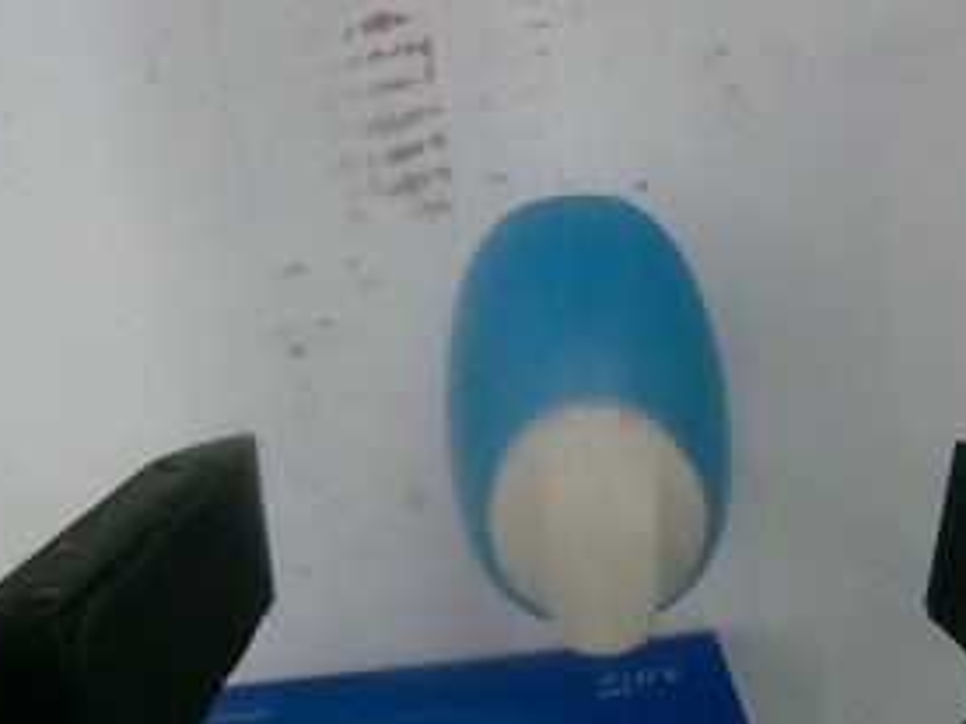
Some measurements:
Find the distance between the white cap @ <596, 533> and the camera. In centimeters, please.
About 10.8 centimeters.
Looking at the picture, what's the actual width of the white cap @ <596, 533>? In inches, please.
About 1.3 inches.
